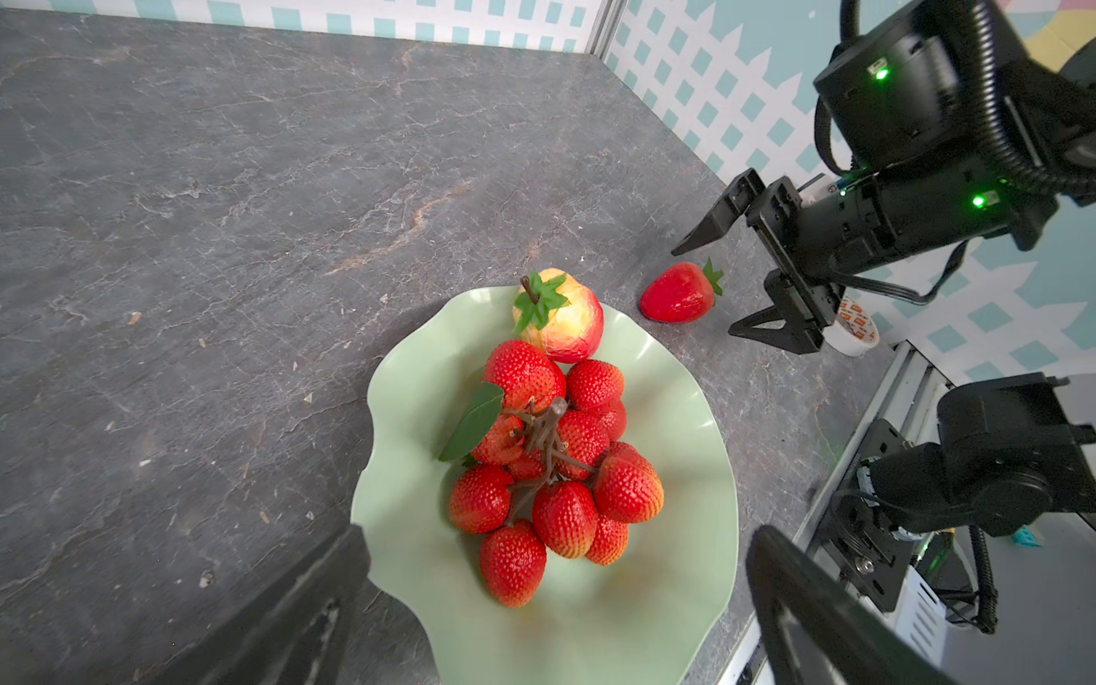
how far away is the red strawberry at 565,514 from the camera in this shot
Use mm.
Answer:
About 207 mm
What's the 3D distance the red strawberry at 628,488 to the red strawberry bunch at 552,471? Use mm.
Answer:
About 47 mm
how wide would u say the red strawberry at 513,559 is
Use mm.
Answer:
About 35 mm
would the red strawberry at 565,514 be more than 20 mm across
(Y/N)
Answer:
Y
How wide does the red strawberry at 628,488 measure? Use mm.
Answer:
About 37 mm
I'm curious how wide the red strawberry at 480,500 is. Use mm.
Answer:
About 35 mm
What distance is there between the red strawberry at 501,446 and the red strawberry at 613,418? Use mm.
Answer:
About 87 mm
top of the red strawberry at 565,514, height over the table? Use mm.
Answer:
About 61 mm
